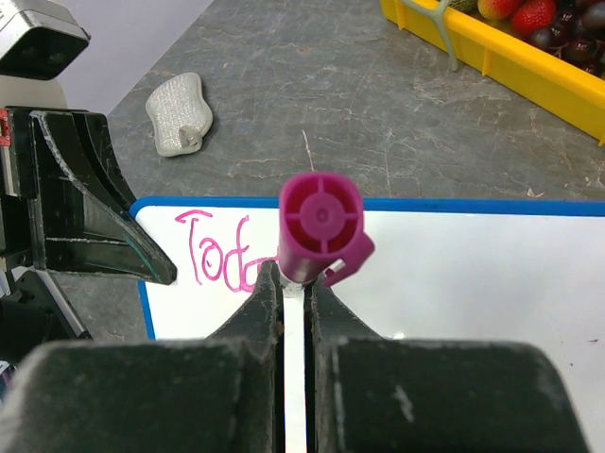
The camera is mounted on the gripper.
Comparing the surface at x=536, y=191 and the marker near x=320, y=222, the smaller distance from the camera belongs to the marker near x=320, y=222.
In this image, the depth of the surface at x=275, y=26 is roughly 536 millimetres.
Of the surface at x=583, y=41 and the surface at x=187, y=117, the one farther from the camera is the surface at x=187, y=117.
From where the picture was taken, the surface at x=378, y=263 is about 186 millimetres away.
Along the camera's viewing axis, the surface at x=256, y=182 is 421 millimetres out.
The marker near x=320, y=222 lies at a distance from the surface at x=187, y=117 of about 471 millimetres.
